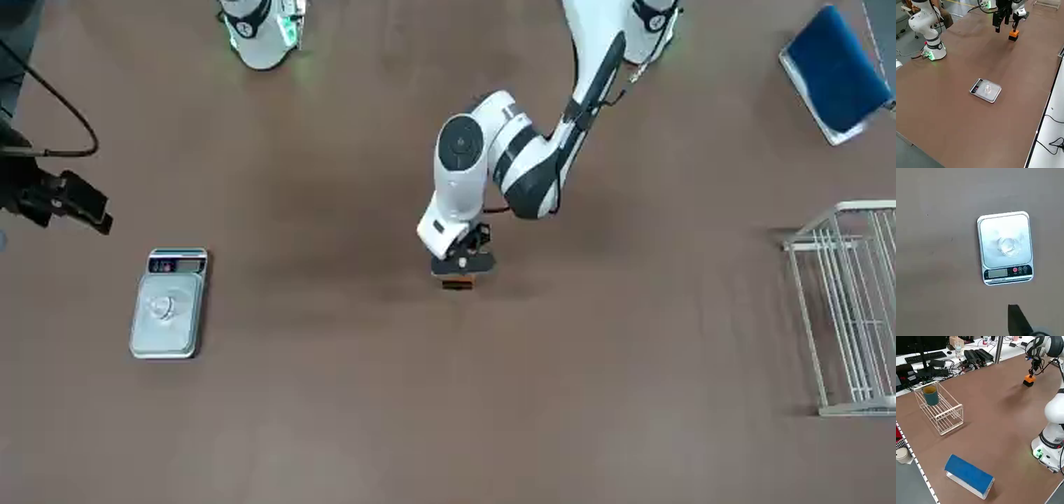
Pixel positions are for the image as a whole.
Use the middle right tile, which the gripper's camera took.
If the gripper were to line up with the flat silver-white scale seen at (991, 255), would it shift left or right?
Relative to my fingers, the flat silver-white scale seen at (991, 255) is on my right.
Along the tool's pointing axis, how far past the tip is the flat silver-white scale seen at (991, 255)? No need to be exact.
The approach depth from the fingertips to the flat silver-white scale seen at (991, 255) is about 0.41 metres.
